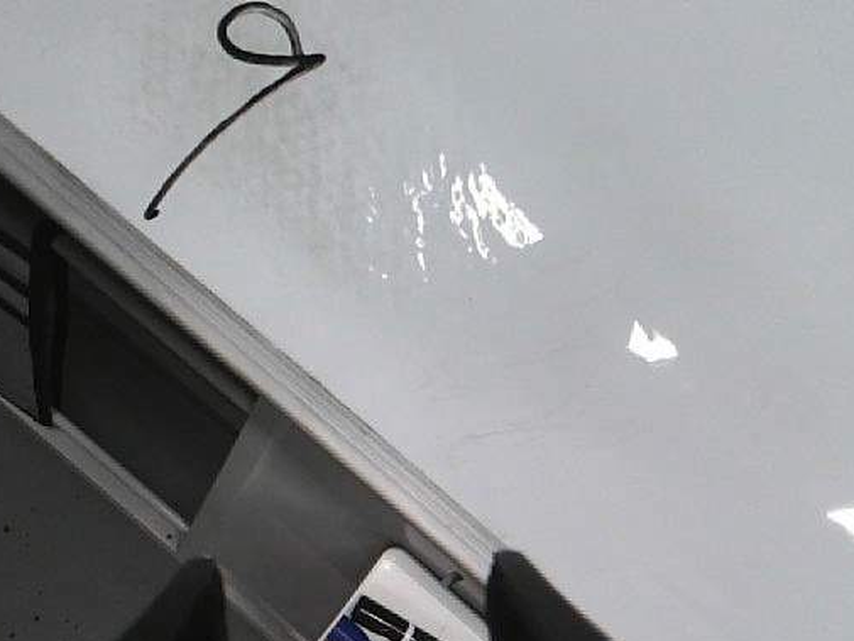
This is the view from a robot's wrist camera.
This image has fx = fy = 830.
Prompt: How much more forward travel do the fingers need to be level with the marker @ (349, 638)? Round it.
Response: 0.28 m

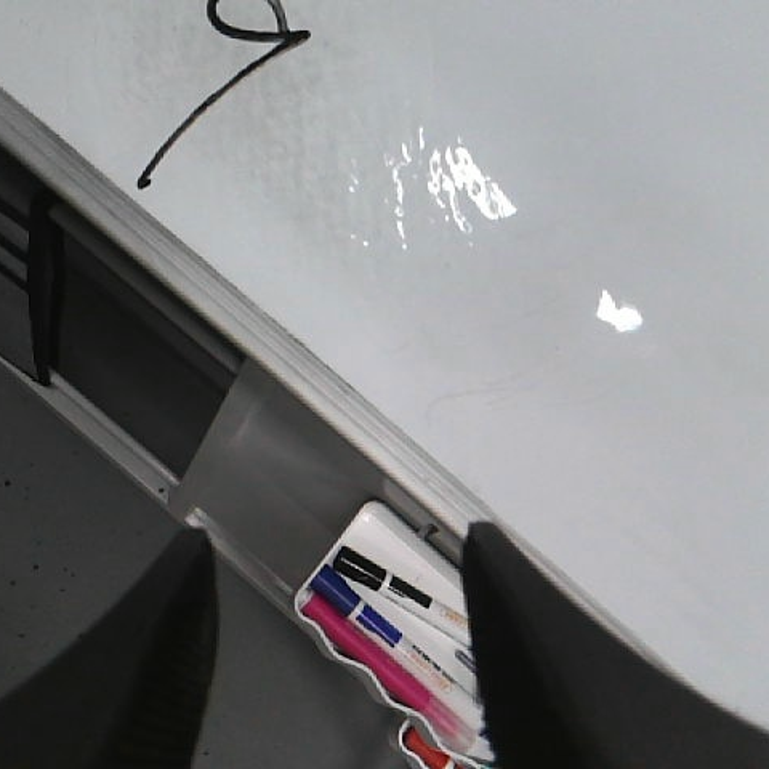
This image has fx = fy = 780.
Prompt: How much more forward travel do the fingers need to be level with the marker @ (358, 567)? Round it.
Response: 0.30 m

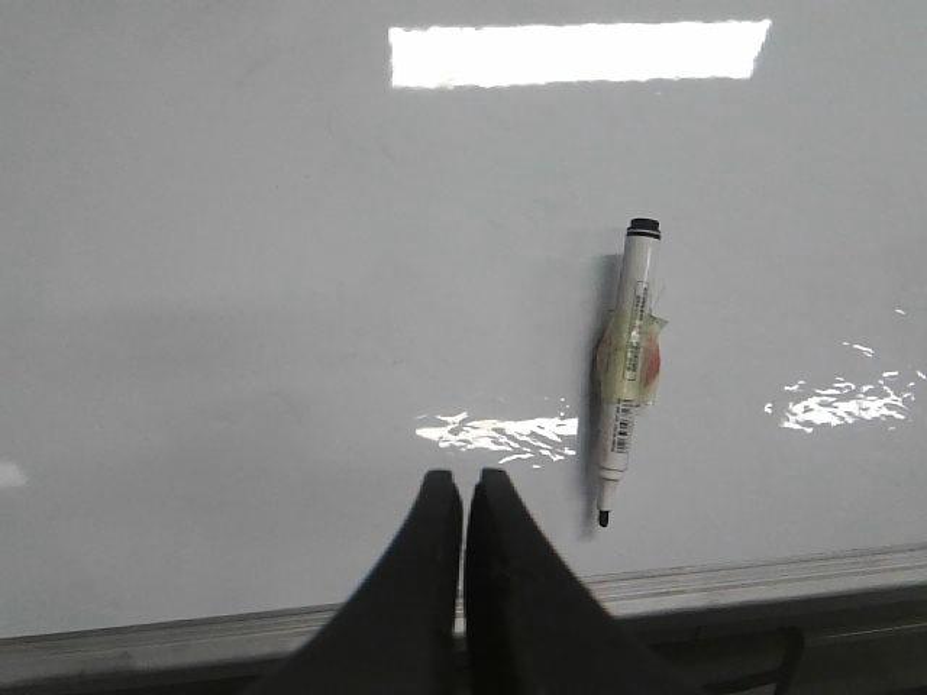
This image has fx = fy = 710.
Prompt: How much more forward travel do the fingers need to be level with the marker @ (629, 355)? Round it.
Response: 0.19 m

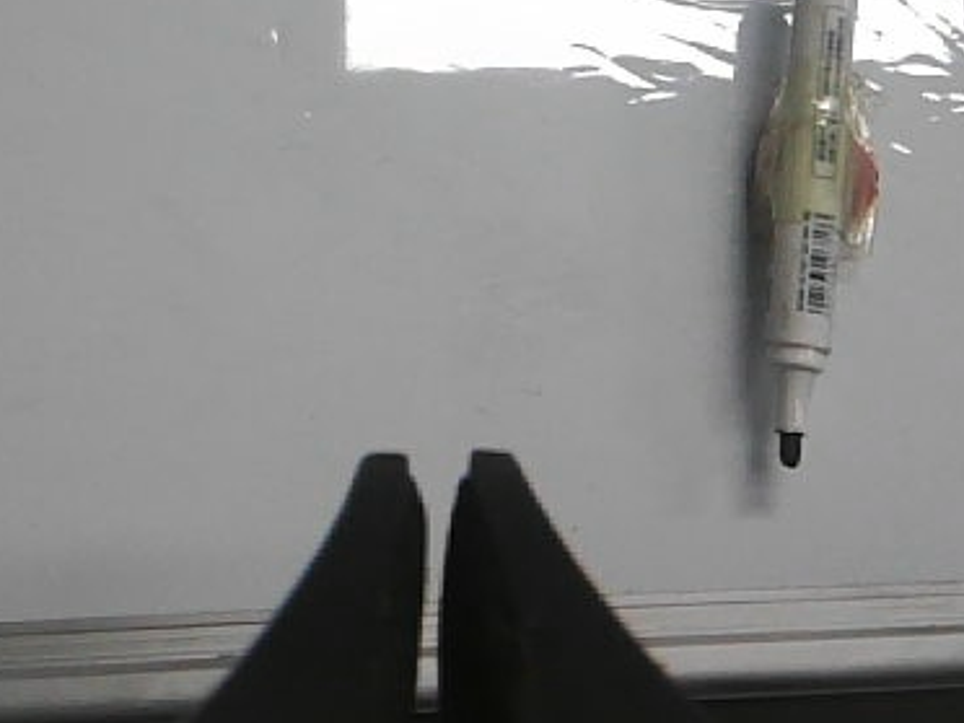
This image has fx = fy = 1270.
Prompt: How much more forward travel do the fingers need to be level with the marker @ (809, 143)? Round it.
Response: 0.19 m

